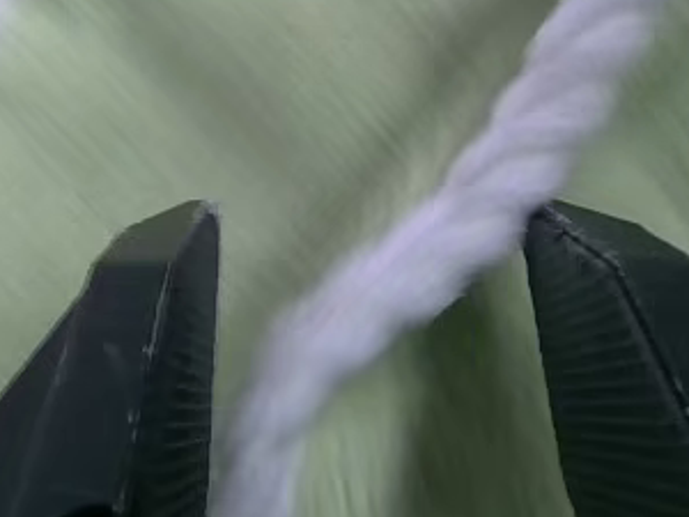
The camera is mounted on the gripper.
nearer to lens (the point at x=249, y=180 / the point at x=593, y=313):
the point at x=593, y=313
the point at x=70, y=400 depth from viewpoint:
6.5 centimetres
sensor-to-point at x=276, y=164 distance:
13.6 centimetres
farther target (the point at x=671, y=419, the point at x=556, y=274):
the point at x=556, y=274
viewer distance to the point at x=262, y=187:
13.4 centimetres
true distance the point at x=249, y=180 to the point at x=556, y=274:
5.9 centimetres
